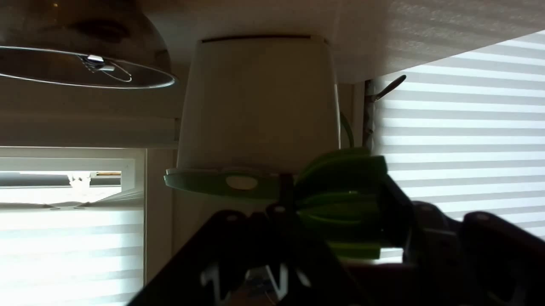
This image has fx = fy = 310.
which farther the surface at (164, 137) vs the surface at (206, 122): surface at (164, 137)
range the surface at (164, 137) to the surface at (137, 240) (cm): 16.2
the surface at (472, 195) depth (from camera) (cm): 60.6
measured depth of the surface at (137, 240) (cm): 47.6
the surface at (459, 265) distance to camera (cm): 8.5
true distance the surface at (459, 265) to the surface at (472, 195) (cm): 62.0
